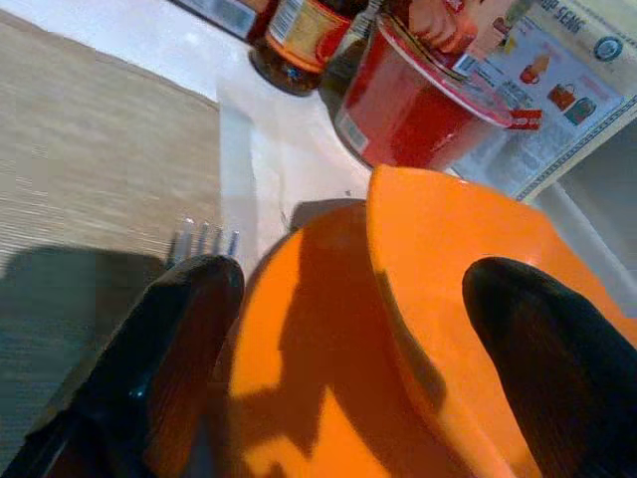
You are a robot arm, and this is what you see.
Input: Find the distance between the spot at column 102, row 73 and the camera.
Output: Roughly 0.207 metres.
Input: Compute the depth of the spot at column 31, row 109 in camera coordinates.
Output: Maybe 0.169 metres.
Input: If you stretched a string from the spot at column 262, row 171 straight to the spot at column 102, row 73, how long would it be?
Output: Estimated: 0.095 metres.
